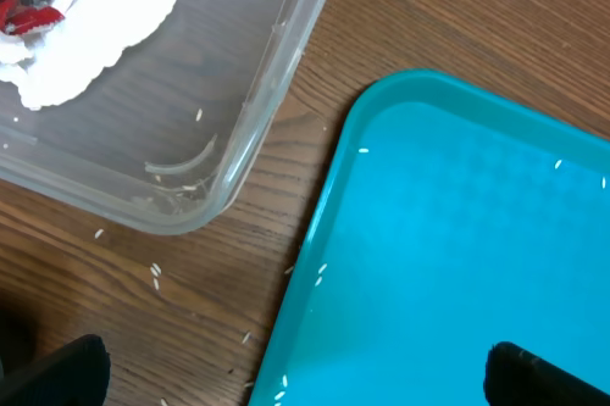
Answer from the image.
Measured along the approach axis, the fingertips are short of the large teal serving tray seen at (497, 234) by 0.150 m.
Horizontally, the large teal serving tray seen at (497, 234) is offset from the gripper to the right.
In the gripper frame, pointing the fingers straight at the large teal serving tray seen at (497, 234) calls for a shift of 0.126 m right and 0.048 m down.
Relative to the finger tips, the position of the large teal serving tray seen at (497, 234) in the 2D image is higher.
